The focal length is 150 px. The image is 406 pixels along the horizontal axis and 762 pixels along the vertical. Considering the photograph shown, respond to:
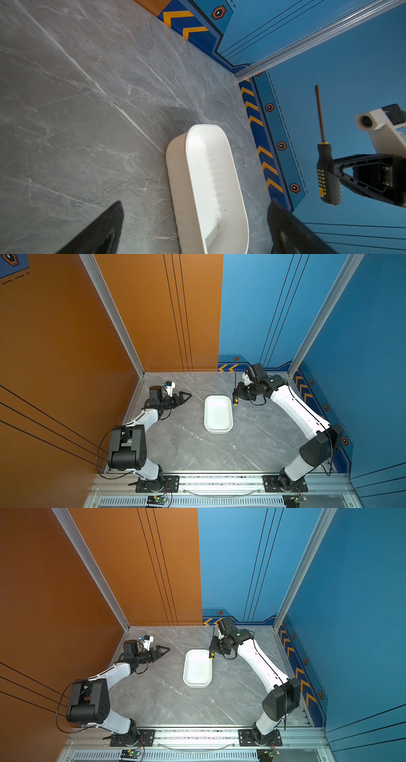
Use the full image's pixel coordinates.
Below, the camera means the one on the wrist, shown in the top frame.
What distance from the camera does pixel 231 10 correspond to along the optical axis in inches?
18.11

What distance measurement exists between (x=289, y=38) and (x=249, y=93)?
29.6cm

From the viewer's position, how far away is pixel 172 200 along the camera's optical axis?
26.6 centimetres

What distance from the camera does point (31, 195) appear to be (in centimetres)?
13.6

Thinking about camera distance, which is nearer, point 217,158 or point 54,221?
point 54,221

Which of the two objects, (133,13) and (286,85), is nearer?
(133,13)

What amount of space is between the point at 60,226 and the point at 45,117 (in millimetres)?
108

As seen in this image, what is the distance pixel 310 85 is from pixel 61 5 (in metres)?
0.891

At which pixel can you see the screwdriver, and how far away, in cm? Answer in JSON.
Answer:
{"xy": [327, 176], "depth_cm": 25.9}

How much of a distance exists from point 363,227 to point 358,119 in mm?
640

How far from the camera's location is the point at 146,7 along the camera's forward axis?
371 mm

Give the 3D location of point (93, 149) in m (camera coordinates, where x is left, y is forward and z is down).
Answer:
(0.141, 0.187, 0.027)

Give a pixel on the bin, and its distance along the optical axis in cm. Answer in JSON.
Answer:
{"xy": [210, 178], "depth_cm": 37.5}

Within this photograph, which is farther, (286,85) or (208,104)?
(286,85)

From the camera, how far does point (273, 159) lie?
2.645 feet

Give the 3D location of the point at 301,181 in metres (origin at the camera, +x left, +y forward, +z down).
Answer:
(-0.476, 0.747, 0.243)

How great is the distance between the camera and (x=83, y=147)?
17.8cm

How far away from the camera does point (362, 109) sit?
646 mm

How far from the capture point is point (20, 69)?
0.491ft
